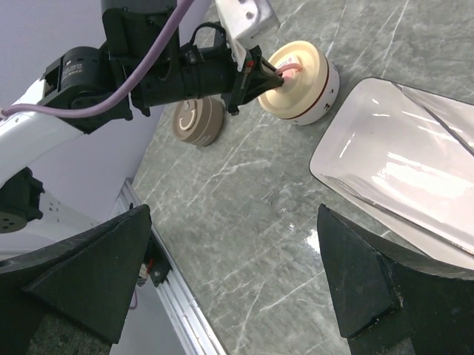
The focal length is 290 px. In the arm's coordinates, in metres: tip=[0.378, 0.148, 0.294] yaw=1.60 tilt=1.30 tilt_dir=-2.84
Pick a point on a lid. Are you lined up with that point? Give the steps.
Lid: pixel (286, 101)
Where the gripper would land if lowered vertically: (408, 244)
Offset right in the image ≈ -0.111 m
Offset up in the image ≈ 0.208 m
Image right, in the arm's axes = (cos(yaw), sin(yaw)) = (cos(1.60), sin(1.60)) = (-0.029, 1.000)
Image up, in the arm's axes = (-sin(yaw), cos(yaw)) = (-1.000, -0.029)
Move = offset right · image right + offset up · image up = -0.111 · (-0.029, 1.000) + 0.208 · (-1.000, -0.029) = (-0.205, -0.117) m
Goal = tip + move = (0.378, 0.148) + (-0.205, -0.117) = (0.173, 0.031) m
Distance to move = √((-0.205)² + (-0.117)²) = 0.236 m
Lined up (within 0.02 m)? 0.236 ≥ 0.02, so no
